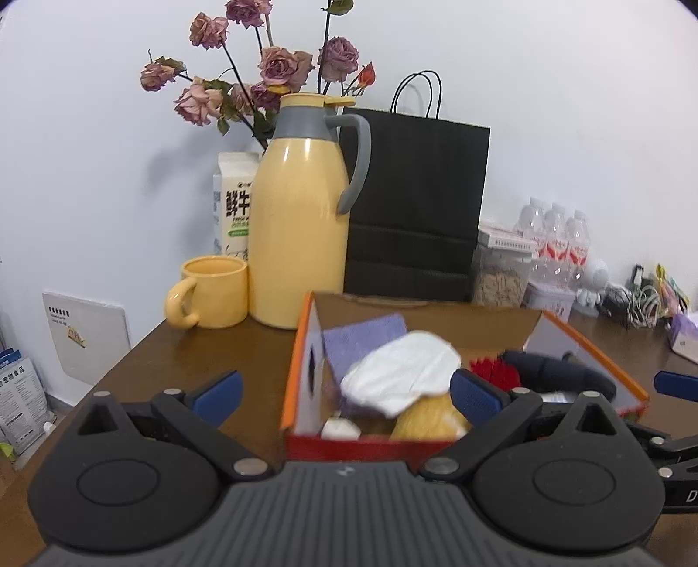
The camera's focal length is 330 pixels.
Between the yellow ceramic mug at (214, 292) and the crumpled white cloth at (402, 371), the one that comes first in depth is the crumpled white cloth.
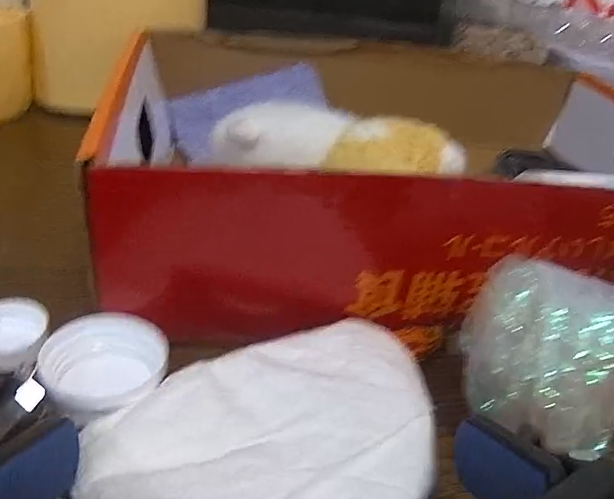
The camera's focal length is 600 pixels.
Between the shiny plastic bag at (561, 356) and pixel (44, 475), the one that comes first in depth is pixel (44, 475).
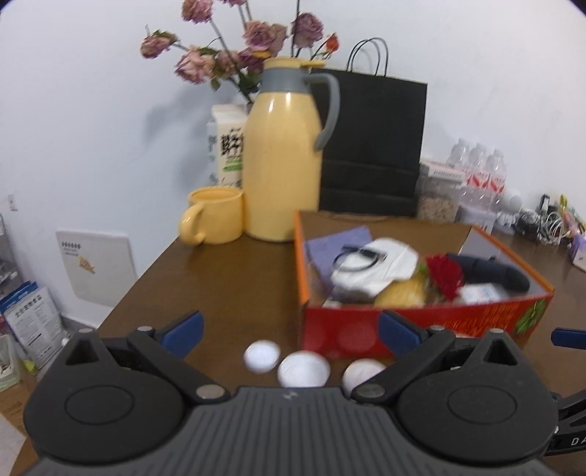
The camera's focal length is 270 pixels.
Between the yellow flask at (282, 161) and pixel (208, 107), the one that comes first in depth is the yellow flask at (282, 161).
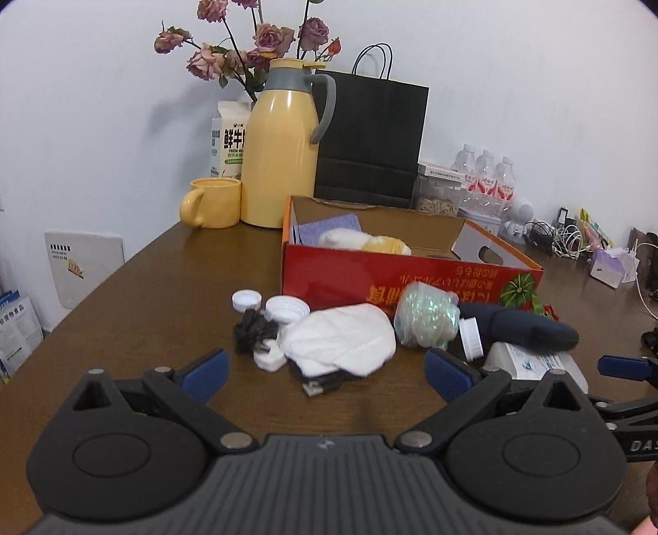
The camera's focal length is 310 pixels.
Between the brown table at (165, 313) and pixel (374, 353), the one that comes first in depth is pixel (374, 353).
